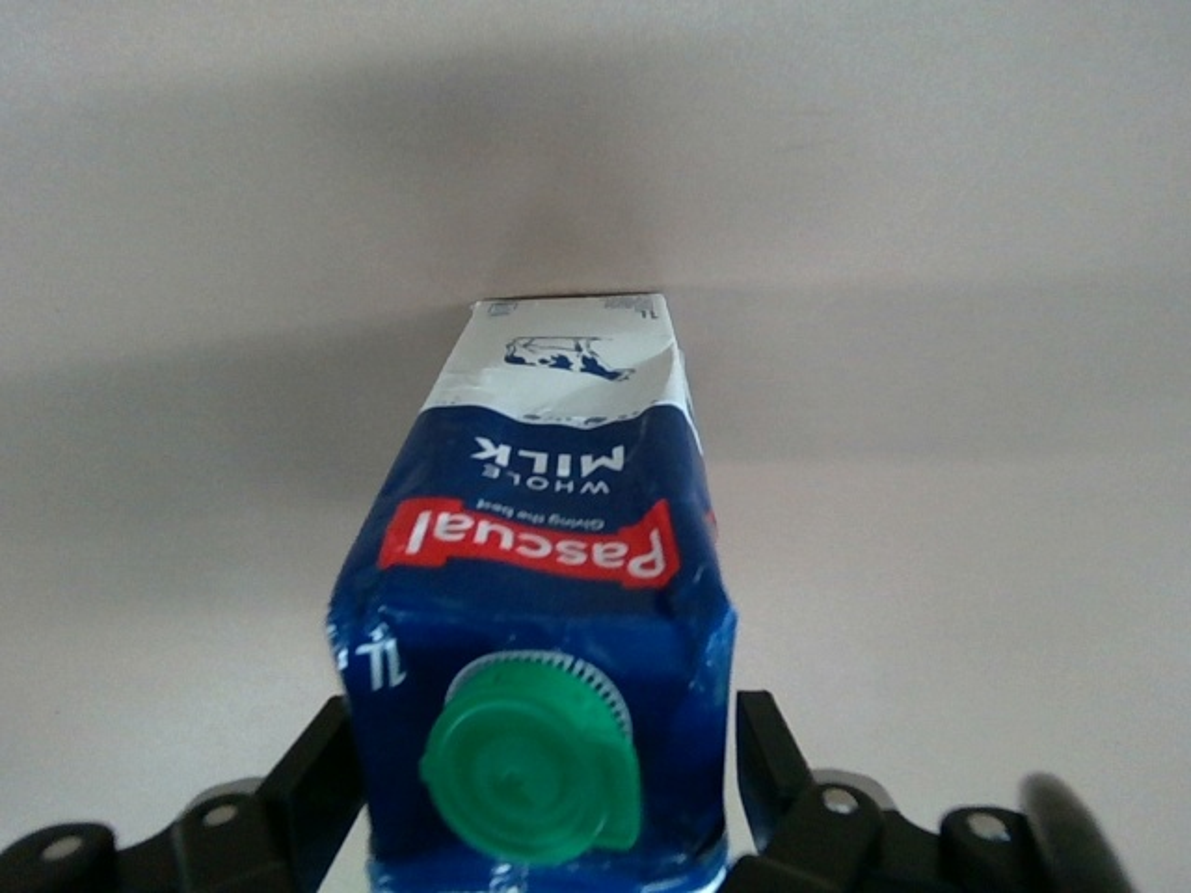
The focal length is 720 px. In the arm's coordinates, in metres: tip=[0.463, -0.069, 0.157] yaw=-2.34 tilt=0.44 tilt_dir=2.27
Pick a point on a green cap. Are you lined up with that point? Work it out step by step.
Green cap: pixel (531, 773)
Where the gripper would land: (587, 394)
Offset right in the image ~ 0.001 m
Offset up in the image ~ 0.031 m, after correcting for the viewing angle (in raw pixels, the point is below the landing spot)
Image right, in the arm's axes = (cos(yaw), sin(yaw)) = (cos(-2.34), sin(-2.34)) = (-0.696, -0.718)
Image up, in the arm's axes = (-sin(yaw), cos(yaw)) = (0.718, -0.696)
Move = offset right * image right + offset up * image up = 0.001 * (-0.696, -0.718) + 0.031 * (0.718, -0.696) = (0.022, -0.022) m
New position = tip + move = (0.463, -0.069) + (0.022, -0.022) = (0.485, -0.091) m
Length of the move = sqrt(0.022**2 + (-0.022)**2) = 0.031 m
Lined up (within 0.02 m)? 0.031 >= 0.02, so no
